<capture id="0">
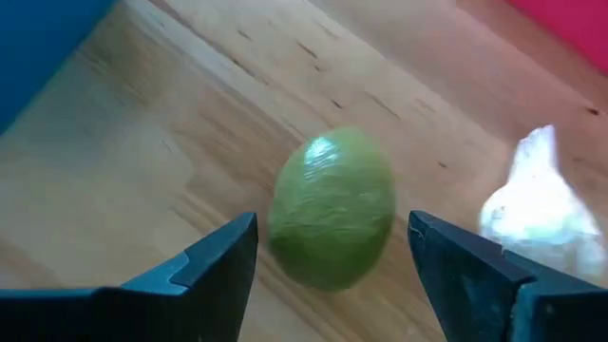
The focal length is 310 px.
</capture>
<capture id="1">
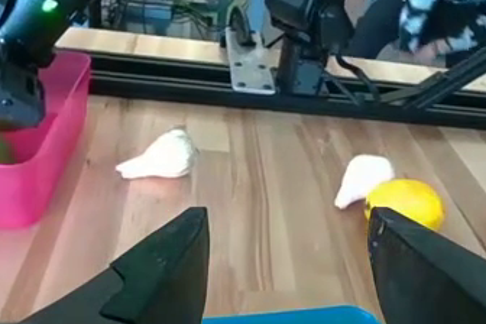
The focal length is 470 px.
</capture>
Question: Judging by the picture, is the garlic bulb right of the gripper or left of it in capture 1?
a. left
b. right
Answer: a

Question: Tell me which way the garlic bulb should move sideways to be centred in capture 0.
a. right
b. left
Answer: b

